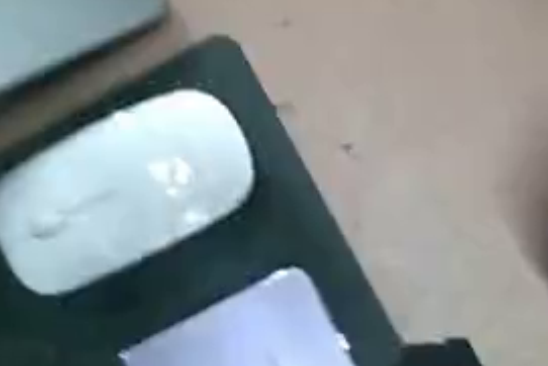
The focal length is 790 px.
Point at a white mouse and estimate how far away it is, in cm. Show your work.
Location: (152, 174)
Edge pixels: (3, 249), (239, 130)
Apparent size = √((239 − 3)² + (249 − 130)²) = 264 px
Physical size ≈ 10.9 cm
Depth = focal length × physical size ÷ apparent size = 790 × 10.9 ÷ 264 = 32.6 cm
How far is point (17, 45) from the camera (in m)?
0.303
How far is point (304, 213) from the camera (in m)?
0.339
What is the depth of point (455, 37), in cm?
34.7
